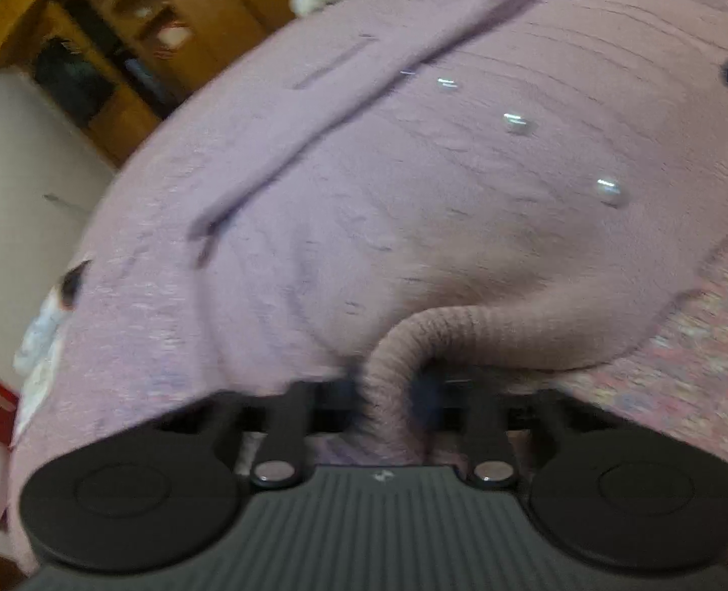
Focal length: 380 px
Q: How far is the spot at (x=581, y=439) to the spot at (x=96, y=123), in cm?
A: 373.8 cm
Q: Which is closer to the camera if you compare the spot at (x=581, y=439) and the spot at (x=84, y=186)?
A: The spot at (x=581, y=439)
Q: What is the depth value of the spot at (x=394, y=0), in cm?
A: 49.3 cm
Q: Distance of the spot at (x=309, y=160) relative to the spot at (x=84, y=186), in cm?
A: 317.9 cm
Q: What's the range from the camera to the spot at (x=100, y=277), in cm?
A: 43.9 cm
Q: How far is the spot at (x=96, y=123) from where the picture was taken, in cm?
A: 244.2 cm
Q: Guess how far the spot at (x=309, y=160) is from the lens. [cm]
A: 25.6 cm
